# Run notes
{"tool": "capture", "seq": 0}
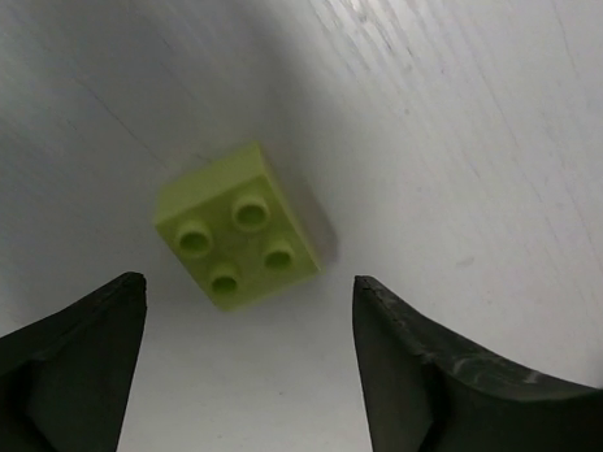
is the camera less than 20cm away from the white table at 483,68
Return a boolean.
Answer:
true
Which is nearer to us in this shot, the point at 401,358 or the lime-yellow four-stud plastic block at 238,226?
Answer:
the point at 401,358
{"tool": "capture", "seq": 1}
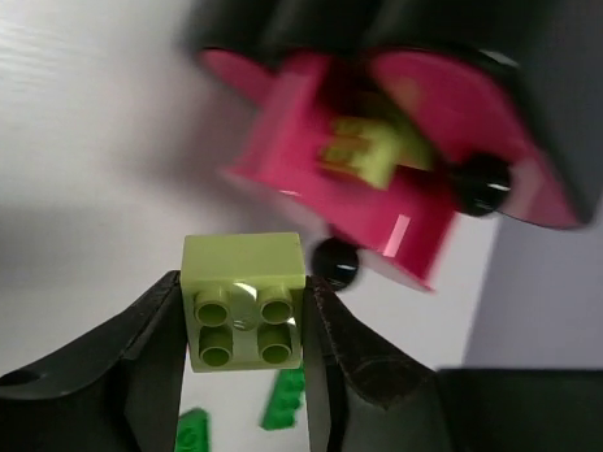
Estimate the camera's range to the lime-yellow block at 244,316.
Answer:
13.7cm
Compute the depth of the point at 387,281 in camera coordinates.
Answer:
50.5cm
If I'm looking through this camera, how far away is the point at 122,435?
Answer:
7.8cm
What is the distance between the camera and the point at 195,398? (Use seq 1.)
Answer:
36.0cm
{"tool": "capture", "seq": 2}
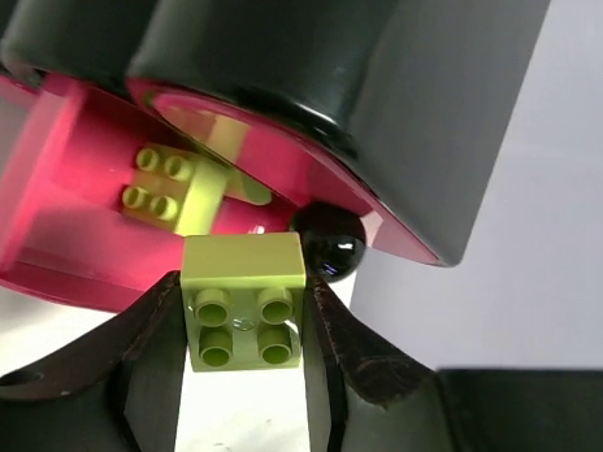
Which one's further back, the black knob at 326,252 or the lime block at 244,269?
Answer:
the black knob
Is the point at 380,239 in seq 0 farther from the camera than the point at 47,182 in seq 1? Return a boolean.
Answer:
false
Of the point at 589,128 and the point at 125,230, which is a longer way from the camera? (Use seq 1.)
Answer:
the point at 125,230
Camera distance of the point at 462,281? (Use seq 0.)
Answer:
18.3cm
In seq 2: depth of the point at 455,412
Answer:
3.7cm
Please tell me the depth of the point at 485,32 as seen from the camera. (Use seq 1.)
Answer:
17.2cm
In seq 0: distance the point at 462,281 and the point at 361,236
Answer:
4.4cm
